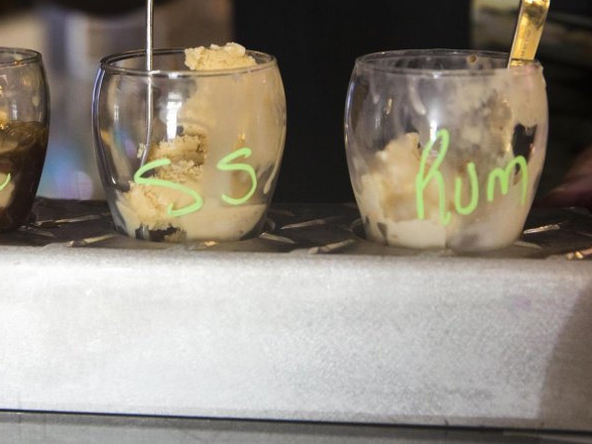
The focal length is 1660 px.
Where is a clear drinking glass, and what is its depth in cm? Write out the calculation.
Pixel: (446, 147)
Opposite edges: (422, 52), (470, 249)
Size in pixels = √((470 - 422)² + (249 - 52)²) = 203 px
Physical size ≈ 7.2 cm
Depth = focal length · physical size / size in pixels = 1660 · 7.2 / 203 = 58.9 cm
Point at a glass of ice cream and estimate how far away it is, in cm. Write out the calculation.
Pixel: (189, 142)
Opposite edges: (171, 242), (206, 47)
Size in pixels = √((206 - 171)² + (242 - 47)²) = 198 px
Physical size ≈ 7.2 cm
Depth = focal length · physical size / size in pixels = 1660 · 7.2 / 198 = 60.4 cm
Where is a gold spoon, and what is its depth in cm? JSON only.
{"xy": [528, 20], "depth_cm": 60.9}
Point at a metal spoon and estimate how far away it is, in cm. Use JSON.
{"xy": [149, 46], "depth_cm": 61.5}
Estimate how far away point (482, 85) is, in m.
0.580
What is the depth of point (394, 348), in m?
0.577
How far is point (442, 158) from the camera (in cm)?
58.0
